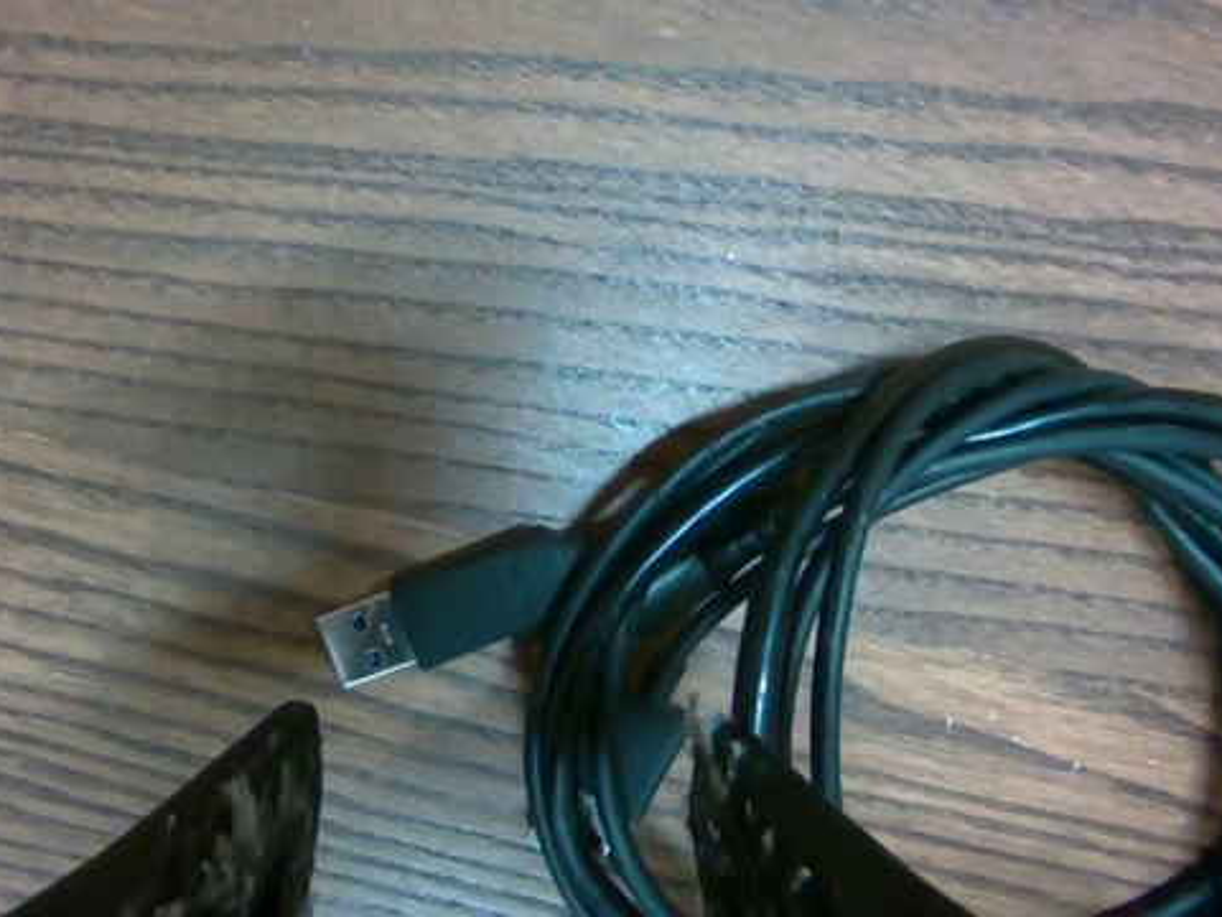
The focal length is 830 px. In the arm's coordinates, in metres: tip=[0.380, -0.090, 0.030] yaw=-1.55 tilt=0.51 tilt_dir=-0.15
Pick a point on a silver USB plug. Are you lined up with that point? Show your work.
Silver USB plug: pixel (428, 620)
Spot straight below the gripper: (490, 682)
Gap right in the image ≈ -0.010 m
Gap up in the image ≈ 0.011 m
Image right, in the arm's axes = (cos(yaw), sin(yaw)) = (cos(-1.55), sin(-1.55)) = (0.021, -1.000)
Image up, in the arm's axes = (-sin(yaw), cos(yaw)) = (1.000, 0.021)
Move = gap right × image right + gap up × image up = -0.010 × (0.021, -1.000) + 0.011 × (1.000, 0.021) = (0.011, 0.010) m
Target = tip + move = (0.380, -0.090) + (0.011, 0.010) = (0.391, -0.080) m
Distance to move = √(0.011² + 0.010²) = 0.015 m
Lined up (within 0.02 m)? 0.015 < 0.02, so yes
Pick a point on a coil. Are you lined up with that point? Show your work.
Coil: pixel (884, 454)
Spot straight below the gripper: (490, 682)
Gap right in the image ≈ 0.054 m
Gap up in the image ≈ 0.036 m
Image right, in the arm's axes = (cos(yaw), sin(yaw)) = (cos(-1.55), sin(-1.55)) = (0.021, -1.000)
Image up, in the arm's axes = (-sin(yaw), cos(yaw)) = (1.000, 0.021)
Move = gap right × image right + gap up × image up = 0.054 × (0.021, -1.000) + 0.036 × (1.000, 0.021) = (0.037, -0.053) m
Target = tip + move = (0.380, -0.090) + (0.037, -0.053) = (0.417, -0.143) m
Distance to move = √(0.037² + (-0.053)²) = 0.065 m
Lined up (within 0.02 m)? 0.065 ≥ 0.02, so no
